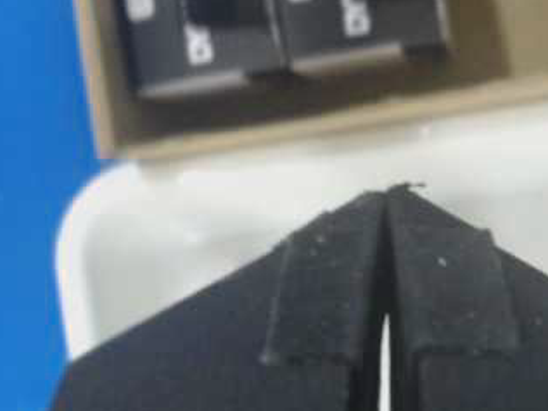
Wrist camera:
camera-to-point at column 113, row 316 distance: 37.6cm
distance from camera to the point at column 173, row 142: 33.4cm
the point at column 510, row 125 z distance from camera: 33.4cm
